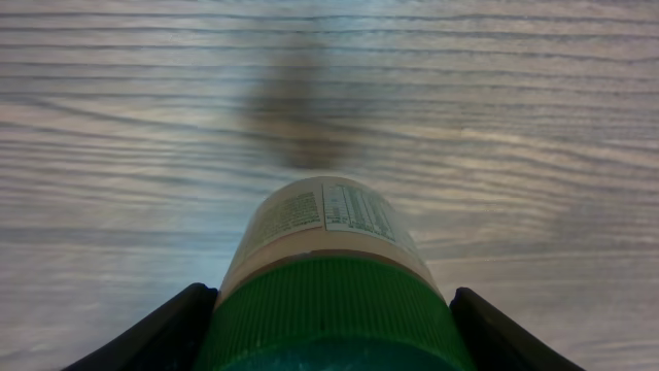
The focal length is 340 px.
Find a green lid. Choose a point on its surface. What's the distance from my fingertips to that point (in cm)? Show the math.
Where the fingertips would meet: pixel (326, 304), depth ≈ 9.5 cm
Green lid: pixel (331, 309), depth ≈ 6.6 cm
Ahead = object depth - fingertip depth = 6.6 - 9.5 = -2.9 cm
Right of the fingertips ≈ 0.1 cm
Down from the fingertips ≈ -0.9 cm
Total distance = √(ahead² + right² + down²) = √((-2.9)² + 0.1² + (-0.9)²) = 3.0 cm
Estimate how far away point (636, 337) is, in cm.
28.0
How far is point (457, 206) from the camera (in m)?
0.213
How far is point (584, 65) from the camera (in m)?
0.188
